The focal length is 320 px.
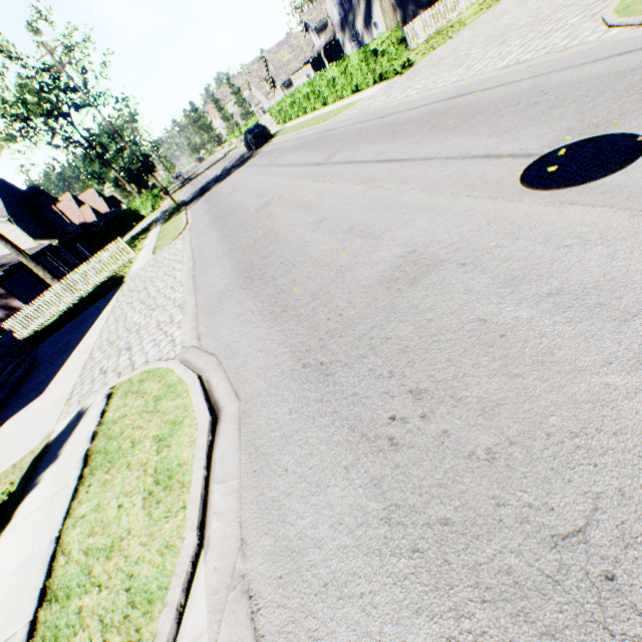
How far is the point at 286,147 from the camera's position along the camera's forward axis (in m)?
18.6

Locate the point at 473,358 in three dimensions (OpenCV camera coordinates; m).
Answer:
(1.23, 0.30, 2.59)

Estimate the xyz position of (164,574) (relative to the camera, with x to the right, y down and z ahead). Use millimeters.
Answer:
(-1251, 2019, 2559)

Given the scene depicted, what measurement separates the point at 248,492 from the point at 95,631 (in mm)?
1495

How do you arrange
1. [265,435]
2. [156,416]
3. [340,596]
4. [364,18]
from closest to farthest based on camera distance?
[340,596], [265,435], [156,416], [364,18]

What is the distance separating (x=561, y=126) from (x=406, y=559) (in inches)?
220

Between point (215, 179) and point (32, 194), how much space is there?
2106 centimetres

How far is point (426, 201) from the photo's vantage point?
4938mm

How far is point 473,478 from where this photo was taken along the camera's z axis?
78.5 inches

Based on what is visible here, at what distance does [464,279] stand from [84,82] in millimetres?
51284

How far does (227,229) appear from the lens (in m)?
11.0

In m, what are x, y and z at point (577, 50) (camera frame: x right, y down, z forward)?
(4.84, -5.11, 6.07)

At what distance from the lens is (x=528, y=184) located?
12.8ft

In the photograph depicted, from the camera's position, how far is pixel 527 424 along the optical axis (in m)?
2.05

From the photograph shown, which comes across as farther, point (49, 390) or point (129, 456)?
point (49, 390)

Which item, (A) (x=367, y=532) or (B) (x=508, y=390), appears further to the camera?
(B) (x=508, y=390)

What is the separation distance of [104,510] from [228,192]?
1751 cm

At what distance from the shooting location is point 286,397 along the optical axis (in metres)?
3.42

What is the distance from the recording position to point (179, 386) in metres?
4.64

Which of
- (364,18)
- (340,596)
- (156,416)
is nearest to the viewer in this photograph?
(340,596)

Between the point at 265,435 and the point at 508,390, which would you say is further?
the point at 265,435

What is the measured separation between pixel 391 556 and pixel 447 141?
6.79 m

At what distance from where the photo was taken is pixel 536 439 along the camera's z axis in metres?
1.97
